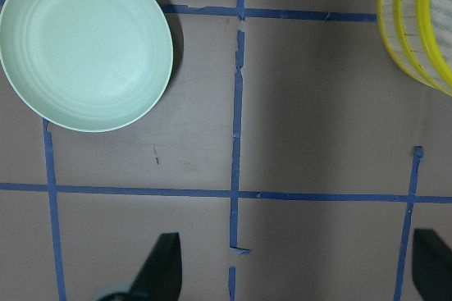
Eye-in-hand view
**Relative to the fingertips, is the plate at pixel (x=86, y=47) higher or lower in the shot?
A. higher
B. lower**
A

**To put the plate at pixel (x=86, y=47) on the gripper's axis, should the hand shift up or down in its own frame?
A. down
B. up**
B

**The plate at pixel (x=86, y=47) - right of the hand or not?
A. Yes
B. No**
B

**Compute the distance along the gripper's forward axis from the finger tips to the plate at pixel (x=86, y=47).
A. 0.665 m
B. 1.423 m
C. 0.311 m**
C

